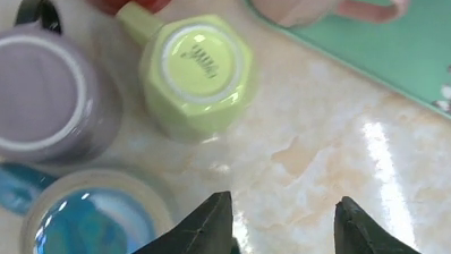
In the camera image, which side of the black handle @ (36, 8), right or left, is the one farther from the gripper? Left.
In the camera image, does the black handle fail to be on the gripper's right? Yes.
